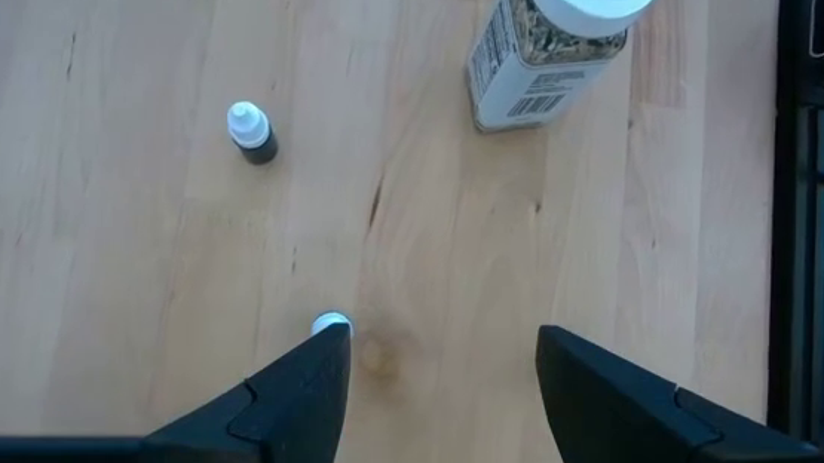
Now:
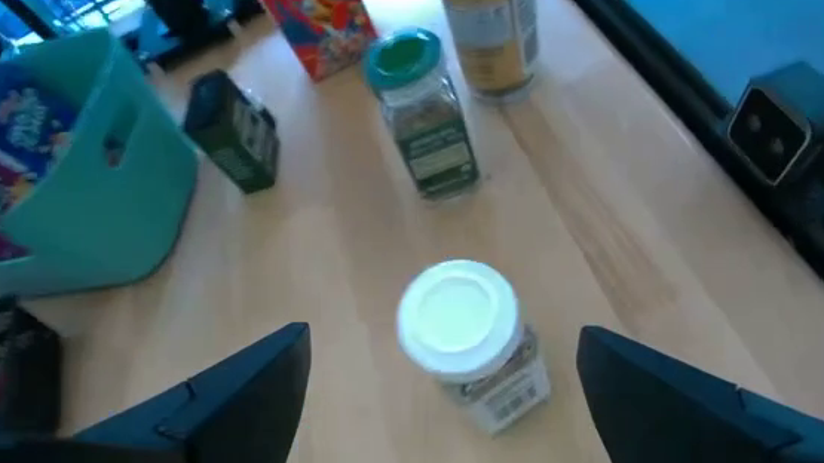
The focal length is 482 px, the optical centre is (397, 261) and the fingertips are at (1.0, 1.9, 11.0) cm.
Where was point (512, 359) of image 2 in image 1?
[598, 44]
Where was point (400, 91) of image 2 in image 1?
out of view
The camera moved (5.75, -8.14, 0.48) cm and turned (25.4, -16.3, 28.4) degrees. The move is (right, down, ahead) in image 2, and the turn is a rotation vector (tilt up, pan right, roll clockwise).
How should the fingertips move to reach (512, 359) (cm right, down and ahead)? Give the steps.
In image 1: (598, 44)
Lens distortion: small
Corrected for the turn = (598, 44) rotated by (-25.4, 16.3, -28.4) degrees = (653, 151)
Shift in y = 151 - 359 = -208 px
Pixels from centre = 151 - 261 = -110 px
Depth = (focal length * move down - pixels from centre * move ahead) / shift = (482 * (-8.14) - (-110) * 0.48) / (-208) = (-3923.48 - (-52.8)) / (-208) = -3870.68 / (-208) = 18.6 cm
Right of the camera = (x - centre x) * depth / focal length = (512 - 397) * 18.6 / 482 = 4.4 cm
Down from the camera = (y - centre y) * depth / focal length = (359 - 261) * 18.6 / 482 = 3.8 cm
Offset = (right, down, depth) - fingertips = (4.4, 3.8, 18.6) - (1.0, 1.9, 11.0) = (3.4, 1.9, 7.6) cm
Between the fingers? no
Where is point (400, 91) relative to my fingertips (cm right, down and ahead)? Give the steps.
In image 1: out of view, so can't triangulate
Depth: about 25.3 cm
Right of the camera = (x - centre x) * depth / focal length = (400 - 397) * 25.3 / 482 = 0.2 cm
Down from the camera = (y - centre y) * depth / focal length = (91 - 261) * 25.3 / 482 = -8.9 cm
Offset = (right, down, depth) - fingertips = (0.2, -8.9, 25.3) - (1.0, 1.9, 11.0) = (-0.8, -10.8, 14.3) cm
Between the fingers? no
